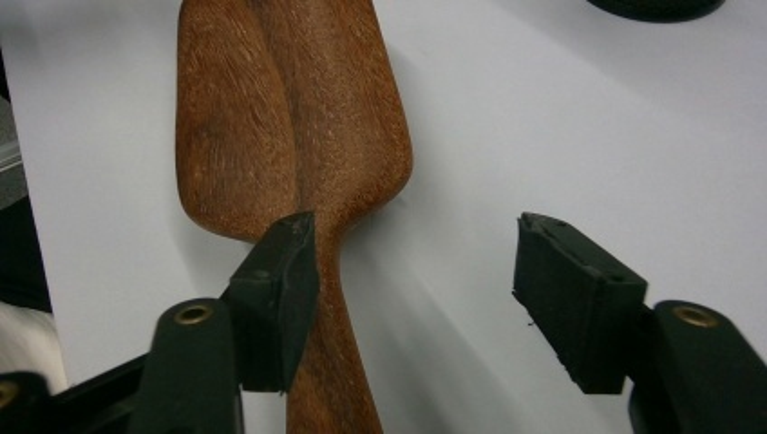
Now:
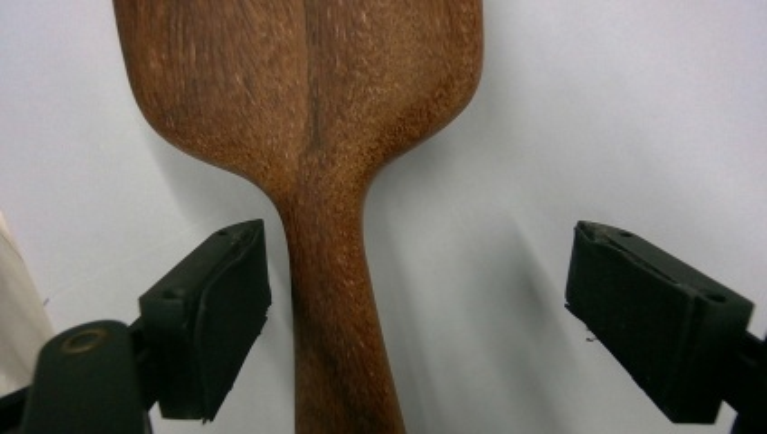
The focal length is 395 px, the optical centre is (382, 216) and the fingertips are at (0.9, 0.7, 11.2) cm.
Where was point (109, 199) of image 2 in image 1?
[140, 293]
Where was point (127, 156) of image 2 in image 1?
[160, 259]
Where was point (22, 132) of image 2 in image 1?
[82, 250]
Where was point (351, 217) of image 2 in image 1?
[328, 259]
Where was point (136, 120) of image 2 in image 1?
[170, 230]
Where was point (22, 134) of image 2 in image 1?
[81, 251]
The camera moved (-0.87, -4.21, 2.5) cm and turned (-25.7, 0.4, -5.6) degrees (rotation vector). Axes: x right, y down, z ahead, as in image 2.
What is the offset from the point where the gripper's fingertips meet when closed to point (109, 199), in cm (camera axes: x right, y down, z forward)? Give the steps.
Match in image 1: (140, 293)
Lens distortion: small
Corrected for the turn = (140, 293) rotated by (25.7, -0.4, 5.6) degrees = (132, 87)
Parallax in y = 87 - 199 = -112 px
Pixels from centre = 87 - 216 = -129 px
Depth = (focal length · move down - pixels from centre · move ahead) / parallax = (395 · (-4.21) - (-129) · 2.5) / (-112) = (-1662.95 - (-322.5)) / (-112) = -1340.45 / (-112) = 12.0 cm
Right of the camera = (x - centre x) · depth / focal length = (109 - 382) · 12.0 / 395 = -8.3 cm
Down from the camera = (y - centre y) · depth / focal length = (199 - 216) · 12.0 / 395 = -0.5 cm
Offset = (right, down, depth) - fingertips = (-8.3, -0.5, 12.0) - (0.9, 0.7, 11.2) = (-9.2, -1.2, 0.8) cm
Between the fingers? no
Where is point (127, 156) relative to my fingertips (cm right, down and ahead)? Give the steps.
Match in image 1: (160, 259)
Lens distortion: small
Corrected for the turn = (160, 259) rotated by (25.7, -0.4, 5.6) degrees = (147, 52)
Parallax in y = 52 - 156 = -104 px
Pixels from centre = 52 - 216 = -164 px
Depth = (focal length · move down - pixels from centre · move ahead) / parallax = (395 · (-4.21) - (-164) · 2.5) / (-104) = (-1662.95 - (-410)) / (-104) = -1252.95 / (-104) = 12.0 cm
Right of the camera = (x - centre x) · depth / focal length = (127 - 382) · 12.0 / 395 = -7.7 cm
Down from the camera = (y - centre y) · depth / focal length = (156 - 216) · 12.0 / 395 = -1.8 cm
Offset = (right, down, depth) - fingertips = (-7.7, -1.8, 12.0) - (0.9, 0.7, 11.2) = (-8.6, -2.5, 0.8) cm
Between the fingers? no
